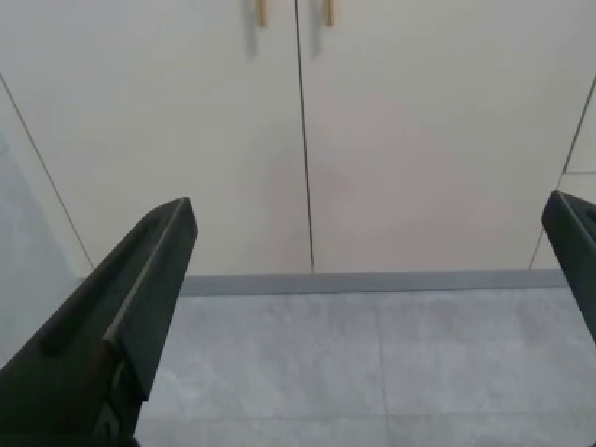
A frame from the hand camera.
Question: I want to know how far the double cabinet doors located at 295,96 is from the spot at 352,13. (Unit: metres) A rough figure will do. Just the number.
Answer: 0.13

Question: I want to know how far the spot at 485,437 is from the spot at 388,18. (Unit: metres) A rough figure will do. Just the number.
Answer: 0.64

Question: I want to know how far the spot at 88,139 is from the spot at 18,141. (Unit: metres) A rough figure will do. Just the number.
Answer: 0.10

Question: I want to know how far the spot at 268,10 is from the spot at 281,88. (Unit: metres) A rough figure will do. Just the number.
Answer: 0.10

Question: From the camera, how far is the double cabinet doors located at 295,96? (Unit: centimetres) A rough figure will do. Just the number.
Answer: 64

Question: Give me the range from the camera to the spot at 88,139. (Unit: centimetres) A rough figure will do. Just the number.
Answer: 69

